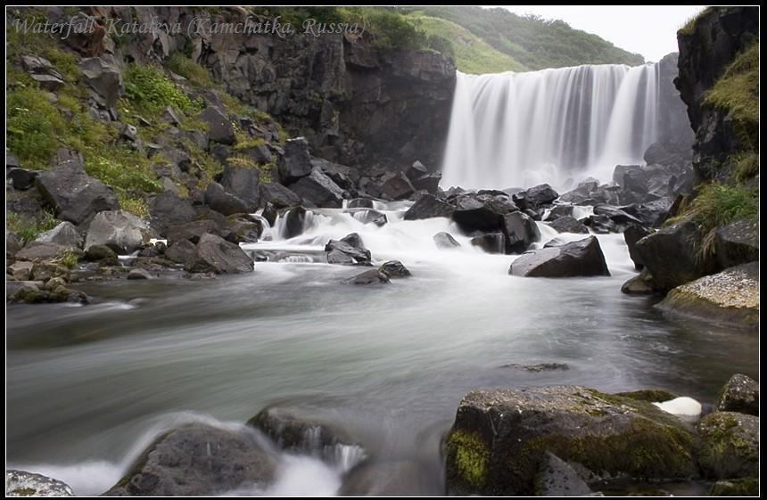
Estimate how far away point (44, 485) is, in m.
2.684
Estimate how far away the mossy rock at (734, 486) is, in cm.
251.8
